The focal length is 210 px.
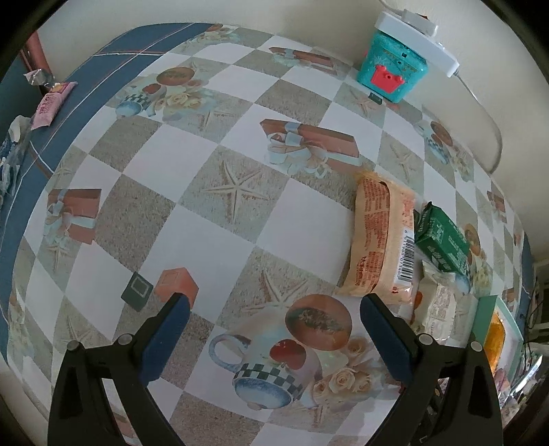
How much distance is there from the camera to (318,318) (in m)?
0.141

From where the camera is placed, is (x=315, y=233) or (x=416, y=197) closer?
(x=315, y=233)

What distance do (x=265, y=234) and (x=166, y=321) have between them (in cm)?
9.2

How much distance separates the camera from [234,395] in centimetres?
11.8

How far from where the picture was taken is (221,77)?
0.185 m

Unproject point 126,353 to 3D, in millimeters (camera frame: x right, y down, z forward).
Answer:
(-53, 43, 54)

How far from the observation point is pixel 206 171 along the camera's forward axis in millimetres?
155

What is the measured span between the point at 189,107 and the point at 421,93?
353 millimetres

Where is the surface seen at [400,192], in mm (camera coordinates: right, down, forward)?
(99, -33, 140)

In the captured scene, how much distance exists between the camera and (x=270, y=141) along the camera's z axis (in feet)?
0.557

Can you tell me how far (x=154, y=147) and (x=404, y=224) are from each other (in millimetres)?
212

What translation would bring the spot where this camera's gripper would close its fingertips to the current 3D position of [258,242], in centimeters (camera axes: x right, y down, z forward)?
(-1.0, -3.0, 1.7)

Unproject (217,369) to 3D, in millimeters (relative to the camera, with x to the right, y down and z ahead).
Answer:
(-39, 93, 122)

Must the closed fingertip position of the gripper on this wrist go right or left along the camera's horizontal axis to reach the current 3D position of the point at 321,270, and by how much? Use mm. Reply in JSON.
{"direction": "right", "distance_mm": 35}

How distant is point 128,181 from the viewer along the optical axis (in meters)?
0.143

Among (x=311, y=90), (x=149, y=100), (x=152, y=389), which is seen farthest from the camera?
(x=311, y=90)

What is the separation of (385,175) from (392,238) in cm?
8.7

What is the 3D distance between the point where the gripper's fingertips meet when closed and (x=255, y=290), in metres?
0.015

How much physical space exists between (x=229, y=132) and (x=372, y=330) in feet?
0.596

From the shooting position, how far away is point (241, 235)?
5.79 inches

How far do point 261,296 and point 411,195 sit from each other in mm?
151

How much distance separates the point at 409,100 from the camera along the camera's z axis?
237mm

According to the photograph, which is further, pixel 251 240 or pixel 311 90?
pixel 311 90

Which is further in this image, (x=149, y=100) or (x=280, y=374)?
(x=149, y=100)

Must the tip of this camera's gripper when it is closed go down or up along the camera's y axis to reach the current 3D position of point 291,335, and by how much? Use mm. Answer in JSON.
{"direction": "down", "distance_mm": 35}

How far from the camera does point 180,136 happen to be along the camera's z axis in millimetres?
160

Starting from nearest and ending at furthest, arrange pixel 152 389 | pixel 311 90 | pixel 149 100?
1. pixel 152 389
2. pixel 149 100
3. pixel 311 90
